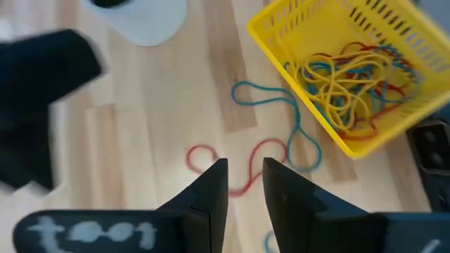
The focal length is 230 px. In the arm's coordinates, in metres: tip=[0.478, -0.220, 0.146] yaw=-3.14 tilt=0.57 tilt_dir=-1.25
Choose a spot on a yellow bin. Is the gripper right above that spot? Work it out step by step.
Yellow bin: at (299, 28)
Going straight down, the gripper lands at: (262, 170)
Error right in the image ≈ 0.046 m
Error up in the image ≈ 0.153 m
Image right, in the arm's axes = (cos(yaw), sin(yaw)) = (cos(-3.14), sin(-3.14)) = (-1.000, -0.002)
Image up, in the arm's axes = (-sin(yaw), cos(yaw)) = (0.002, -1.000)
Move = error right × image right + error up × image up = 0.046 × (-1.000, -0.002) + 0.153 × (0.002, -1.000) = (-0.046, -0.153) m
New position = tip + move = (0.478, -0.220) + (-0.046, -0.153) = (0.432, -0.373) m
Distance to move = √((-0.046)² + (-0.153)²) = 0.160 m
Lined up (within 0.02 m)? 0.160 ≥ 0.02, so no
